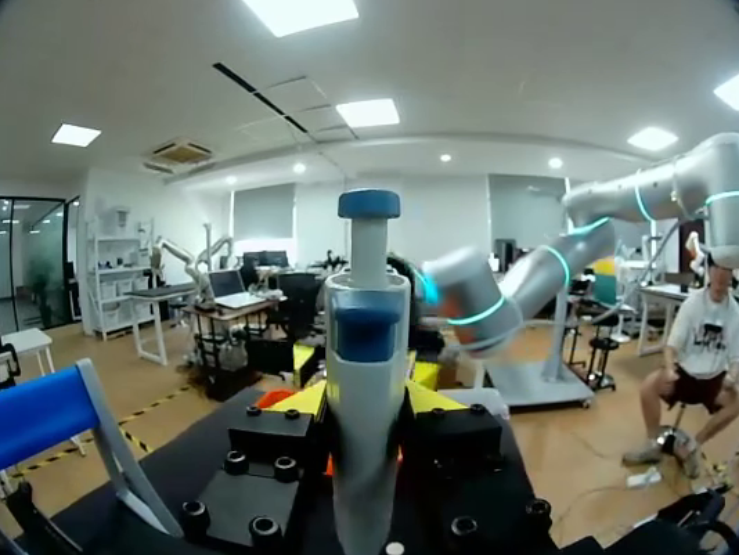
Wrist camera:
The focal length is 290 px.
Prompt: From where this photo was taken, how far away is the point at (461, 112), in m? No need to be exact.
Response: 2.7 m

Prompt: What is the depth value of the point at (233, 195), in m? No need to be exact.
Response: 5.6 m

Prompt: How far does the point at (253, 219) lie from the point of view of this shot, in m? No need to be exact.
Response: 5.6 m

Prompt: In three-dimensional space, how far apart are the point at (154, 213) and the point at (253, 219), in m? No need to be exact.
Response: 2.1 m

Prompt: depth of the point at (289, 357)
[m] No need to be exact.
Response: 1.6 m

